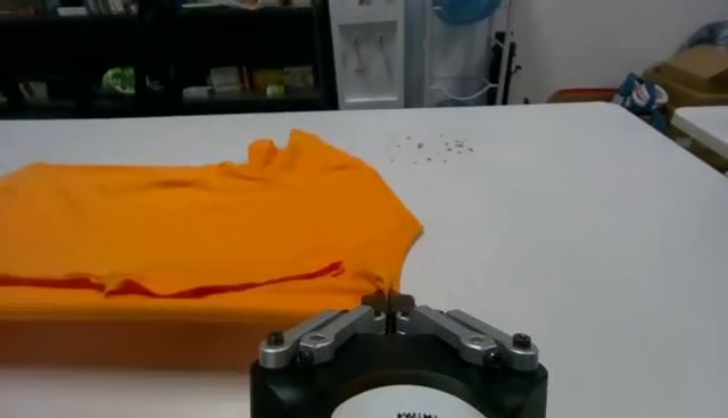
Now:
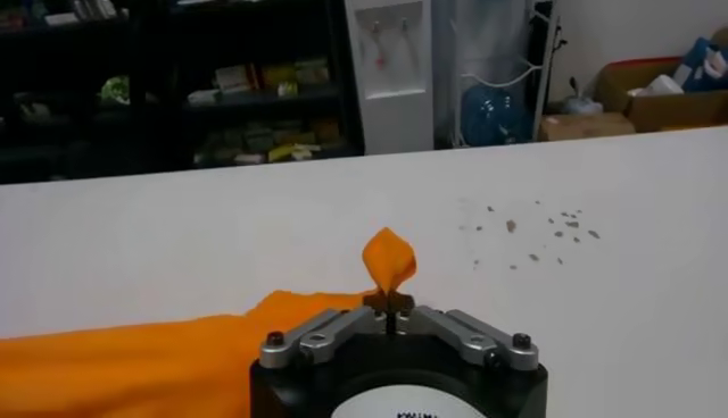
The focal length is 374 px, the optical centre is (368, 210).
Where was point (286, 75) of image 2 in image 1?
[274, 78]
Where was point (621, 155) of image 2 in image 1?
[506, 114]
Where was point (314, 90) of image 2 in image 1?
[299, 92]
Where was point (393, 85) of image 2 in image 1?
[369, 92]
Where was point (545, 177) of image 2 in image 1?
[451, 124]
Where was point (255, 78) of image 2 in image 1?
[246, 80]
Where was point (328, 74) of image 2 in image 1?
[312, 80]
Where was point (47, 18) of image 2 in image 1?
[58, 9]
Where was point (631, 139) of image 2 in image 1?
[517, 107]
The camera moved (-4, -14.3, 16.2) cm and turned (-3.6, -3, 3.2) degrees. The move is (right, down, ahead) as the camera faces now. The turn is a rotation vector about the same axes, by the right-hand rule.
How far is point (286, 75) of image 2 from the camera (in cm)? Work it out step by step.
Same point in image 1: (274, 78)
Lens distortion: small
Without the rotation = (274, 78) rotated by (3.6, 3, -3.2) degrees = (285, 58)
Parallax in y = 58 - 75 = -17 px
Pixels from centre = 58 - 210 = -152 px
Depth = (focal length * move down - pixels from centre * move ahead) / parallax = (374 * (-14.3) - (-152) * 16.2) / (-17) = (-5348.2 - (-2462.4)) / (-17) = -2885.8 / (-17) = 169.8 cm
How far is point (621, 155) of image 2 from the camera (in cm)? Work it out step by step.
Same point in image 1: (506, 114)
Lens distortion: small
Without the rotation = (506, 114) rotated by (3.6, 3, -3.2) degrees = (525, 78)
Parallax in x = 525 - 621 = -96 px
Pixels from centre = 525 - 368 = 157 px
Depth = (focal length * move right - pixels from centre * move ahead) / parallax = (374 * (-4) - 157 * 16.2) / (-96) = (-1496 - 2543.4) / (-96) = -4039.4 / (-96) = 42.1 cm
